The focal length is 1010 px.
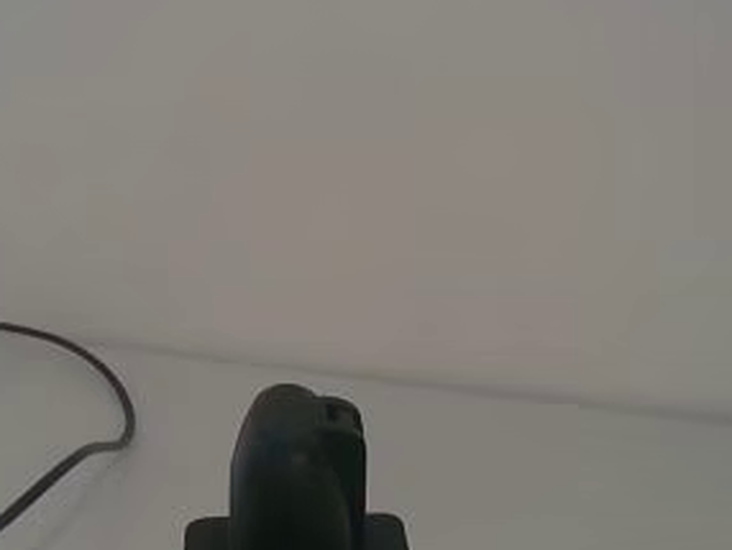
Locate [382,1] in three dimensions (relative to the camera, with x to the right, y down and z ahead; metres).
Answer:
(0.006, -0.122, 0.467)

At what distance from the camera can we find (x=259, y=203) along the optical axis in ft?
1.701

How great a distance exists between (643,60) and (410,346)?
0.180 m

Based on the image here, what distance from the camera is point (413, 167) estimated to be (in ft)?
1.651

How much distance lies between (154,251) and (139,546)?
0.197 meters

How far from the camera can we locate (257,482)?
0.150 metres

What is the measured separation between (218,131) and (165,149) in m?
0.029

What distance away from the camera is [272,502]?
149mm

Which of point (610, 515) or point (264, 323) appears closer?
point (610, 515)

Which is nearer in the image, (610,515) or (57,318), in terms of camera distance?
(610,515)

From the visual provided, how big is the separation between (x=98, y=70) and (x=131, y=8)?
0.035m

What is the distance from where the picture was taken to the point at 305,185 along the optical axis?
51.3cm

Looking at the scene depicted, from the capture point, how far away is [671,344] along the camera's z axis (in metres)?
0.521

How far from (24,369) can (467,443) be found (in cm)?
22.8

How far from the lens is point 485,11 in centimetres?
46.6

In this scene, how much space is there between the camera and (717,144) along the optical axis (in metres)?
0.480

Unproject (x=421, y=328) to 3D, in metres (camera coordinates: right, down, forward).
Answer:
(0.028, 0.029, 0.537)

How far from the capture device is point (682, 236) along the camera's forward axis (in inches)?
19.69

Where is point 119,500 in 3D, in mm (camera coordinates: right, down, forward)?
(-102, 94, 404)

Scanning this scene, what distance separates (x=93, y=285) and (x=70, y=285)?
0.50 inches
